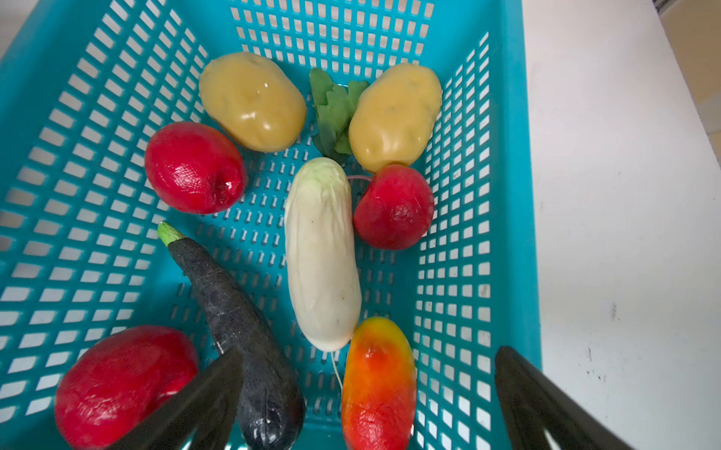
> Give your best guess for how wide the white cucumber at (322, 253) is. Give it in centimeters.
Around 4.6 centimeters, I'd say.
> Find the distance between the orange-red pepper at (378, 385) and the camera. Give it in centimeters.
Depth: 15.0 centimeters.
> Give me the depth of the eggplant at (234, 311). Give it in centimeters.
That's 16.8 centimeters.
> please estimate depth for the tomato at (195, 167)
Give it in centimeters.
Maybe 16.5 centimeters.
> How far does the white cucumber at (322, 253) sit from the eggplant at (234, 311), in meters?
The distance is about 0.070 meters.
